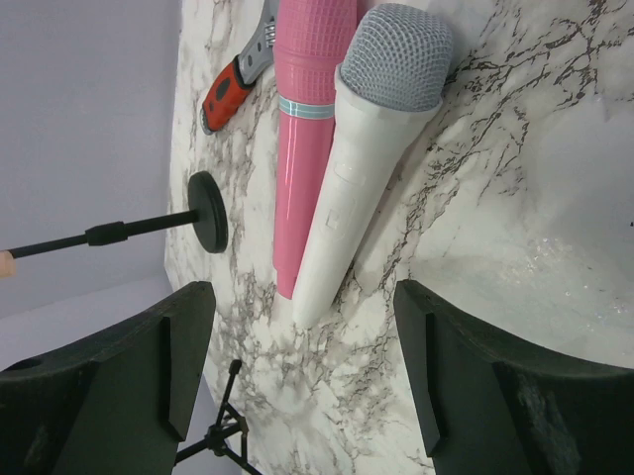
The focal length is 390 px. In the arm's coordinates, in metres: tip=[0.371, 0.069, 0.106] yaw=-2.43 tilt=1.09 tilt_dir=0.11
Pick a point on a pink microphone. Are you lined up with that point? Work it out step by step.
Pink microphone: pixel (315, 29)
Spot straight below the gripper: (460, 244)
Offset right in the image ≈ -0.069 m
Offset up in the image ≈ 0.103 m
Image right, in the arm's axes = (cos(yaw), sin(yaw)) = (cos(-2.43), sin(-2.43)) = (-0.757, -0.653)
Image up, in the arm's axes = (-sin(yaw), cos(yaw)) = (0.653, -0.757)
Move = offset right × image right + offset up × image up = -0.069 × (-0.757, -0.653) + 0.103 × (0.653, -0.757) = (0.119, -0.033) m
Target = tip + move = (0.371, 0.069) + (0.119, -0.033) = (0.490, 0.036) m
Distance to move = √(0.119² + (-0.033)²) = 0.123 m
Lined up (within 0.02 m)? 0.123 ≥ 0.02, so no
